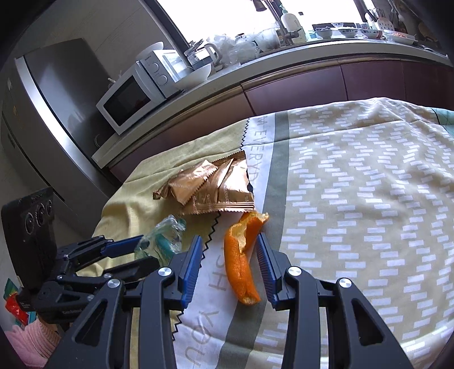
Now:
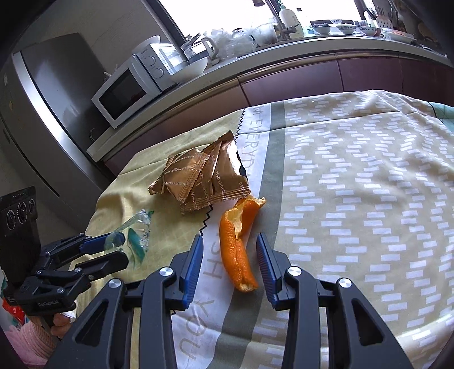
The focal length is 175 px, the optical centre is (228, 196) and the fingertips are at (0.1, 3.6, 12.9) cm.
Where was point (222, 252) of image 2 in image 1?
[226, 266]
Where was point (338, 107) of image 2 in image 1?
[341, 117]
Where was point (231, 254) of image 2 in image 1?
[235, 269]
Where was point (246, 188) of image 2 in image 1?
[251, 203]
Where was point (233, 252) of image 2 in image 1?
[237, 267]
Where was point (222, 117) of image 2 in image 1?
[226, 127]
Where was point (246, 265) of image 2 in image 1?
[250, 280]
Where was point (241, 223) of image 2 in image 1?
[244, 239]
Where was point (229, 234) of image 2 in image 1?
[234, 249]
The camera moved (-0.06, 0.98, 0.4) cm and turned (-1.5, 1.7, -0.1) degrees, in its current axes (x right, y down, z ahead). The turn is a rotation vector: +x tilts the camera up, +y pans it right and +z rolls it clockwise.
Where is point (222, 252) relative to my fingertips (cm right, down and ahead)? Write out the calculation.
Same point in image 1: (226, 266)
Lens distortion: too large to triangulate
Depth ≈ 12.3 cm
Right of the camera ≈ -0.5 cm
Down from the camera ≈ 4.1 cm
From the fingertips = (right, down, depth) − fingertips = (-0.5, 4.1, 12.3) − (0.1, 3.6, 12.9) = (-0.6, 0.5, -0.6) cm
If I closed now, would that point be between the fingertips? yes
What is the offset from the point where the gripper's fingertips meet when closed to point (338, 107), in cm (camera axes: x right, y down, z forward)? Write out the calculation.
Same point in image 1: (341, 117)
Lens distortion: too large to triangulate
Depth ≈ 18.4 cm
Right of the camera ≈ 15.4 cm
Down from the camera ≈ -12.5 cm
From the fingertips = (right, down, depth) − fingertips = (15.4, -12.5, 18.4) − (0.1, 3.6, 12.9) = (15.3, -16.1, 5.5) cm
If I closed now, would that point be between the fingertips? no
